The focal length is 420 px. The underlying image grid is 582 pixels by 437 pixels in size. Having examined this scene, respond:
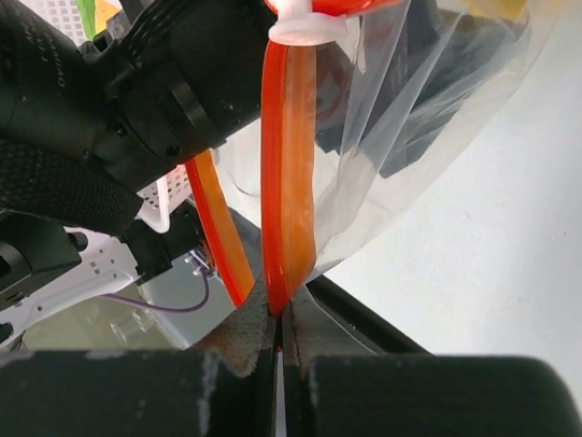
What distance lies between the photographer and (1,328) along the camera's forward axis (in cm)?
37.2

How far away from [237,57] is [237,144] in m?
0.34

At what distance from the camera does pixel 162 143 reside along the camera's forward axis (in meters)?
0.16

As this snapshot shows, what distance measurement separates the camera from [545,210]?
271mm

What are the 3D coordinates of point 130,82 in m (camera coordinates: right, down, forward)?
(-0.058, -0.049, 0.151)

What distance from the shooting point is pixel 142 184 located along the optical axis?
17.7 cm

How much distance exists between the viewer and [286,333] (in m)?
0.09

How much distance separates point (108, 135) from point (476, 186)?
0.25 meters

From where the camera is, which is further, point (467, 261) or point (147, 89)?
point (467, 261)

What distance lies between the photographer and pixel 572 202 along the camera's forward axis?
10.15 inches

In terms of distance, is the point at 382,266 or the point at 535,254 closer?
the point at 535,254

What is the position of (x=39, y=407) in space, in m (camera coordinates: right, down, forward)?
(-0.019, 0.014, 0.031)

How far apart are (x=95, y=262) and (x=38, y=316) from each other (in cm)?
10.4

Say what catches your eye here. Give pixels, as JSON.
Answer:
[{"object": "white slider", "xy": [307, 12]}]

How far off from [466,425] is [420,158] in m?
0.30

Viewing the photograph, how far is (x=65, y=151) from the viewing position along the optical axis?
0.479 feet

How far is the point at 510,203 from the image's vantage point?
28.7cm

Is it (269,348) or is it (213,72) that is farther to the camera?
(213,72)
